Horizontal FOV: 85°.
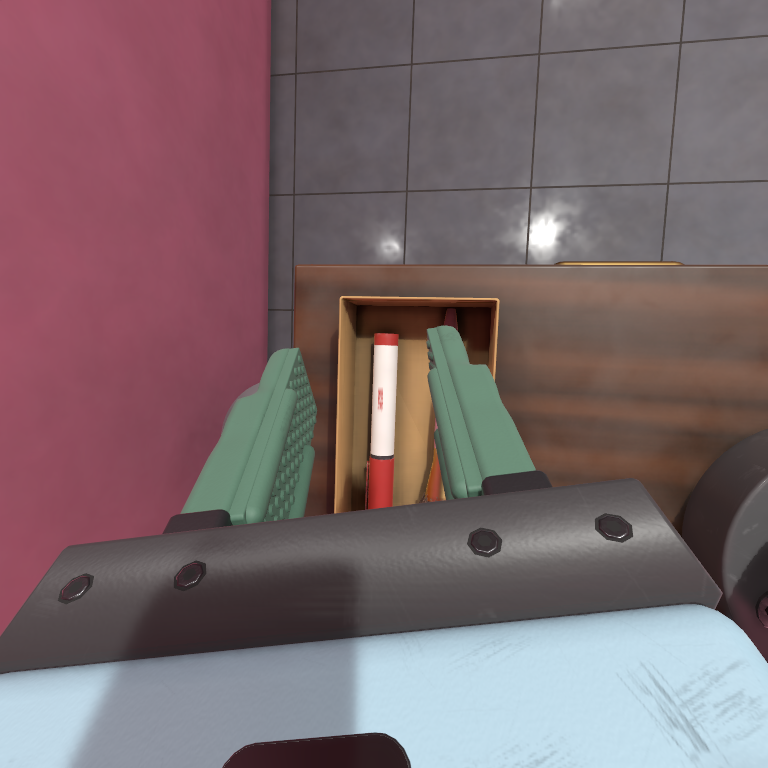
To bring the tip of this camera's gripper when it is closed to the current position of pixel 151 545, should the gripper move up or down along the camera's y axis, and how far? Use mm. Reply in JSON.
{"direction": "down", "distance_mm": 31}

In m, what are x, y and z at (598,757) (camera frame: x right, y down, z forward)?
(0.019, 0.034, 0.038)

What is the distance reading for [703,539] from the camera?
0.853 feet

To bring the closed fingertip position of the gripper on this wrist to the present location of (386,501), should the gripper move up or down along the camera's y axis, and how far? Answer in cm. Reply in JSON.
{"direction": "down", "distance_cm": 8.8}

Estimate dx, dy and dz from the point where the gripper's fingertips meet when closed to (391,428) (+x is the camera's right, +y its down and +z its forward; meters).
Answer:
(0.011, 0.036, 0.143)

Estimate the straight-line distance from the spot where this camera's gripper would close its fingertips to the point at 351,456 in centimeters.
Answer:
17.5

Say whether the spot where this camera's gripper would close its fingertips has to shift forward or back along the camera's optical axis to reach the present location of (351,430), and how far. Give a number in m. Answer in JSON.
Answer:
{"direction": "forward", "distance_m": 0.160}

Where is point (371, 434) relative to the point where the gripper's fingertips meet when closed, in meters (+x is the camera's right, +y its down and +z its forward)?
(-0.003, 0.041, 0.148)

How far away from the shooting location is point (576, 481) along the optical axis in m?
0.295

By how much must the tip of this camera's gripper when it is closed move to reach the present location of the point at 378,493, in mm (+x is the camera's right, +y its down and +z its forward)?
(2, 82, 144)

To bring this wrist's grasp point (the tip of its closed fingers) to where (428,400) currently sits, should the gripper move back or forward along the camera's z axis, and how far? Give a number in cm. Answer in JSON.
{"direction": "forward", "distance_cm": 15.4}

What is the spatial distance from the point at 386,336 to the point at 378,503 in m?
0.118

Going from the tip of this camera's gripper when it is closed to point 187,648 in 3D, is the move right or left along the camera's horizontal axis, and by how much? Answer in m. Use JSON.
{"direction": "left", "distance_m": 0.019}

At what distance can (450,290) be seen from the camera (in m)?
0.300

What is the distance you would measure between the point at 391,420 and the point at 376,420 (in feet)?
0.035

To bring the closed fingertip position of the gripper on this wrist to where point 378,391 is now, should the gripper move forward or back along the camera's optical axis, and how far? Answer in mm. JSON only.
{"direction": "forward", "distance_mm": 140}

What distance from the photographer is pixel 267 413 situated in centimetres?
11.4

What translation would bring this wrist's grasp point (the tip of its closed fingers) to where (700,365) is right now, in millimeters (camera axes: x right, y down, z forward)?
(213, -8, 122)

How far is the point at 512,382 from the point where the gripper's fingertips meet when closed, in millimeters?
173

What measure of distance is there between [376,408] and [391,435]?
2.2cm
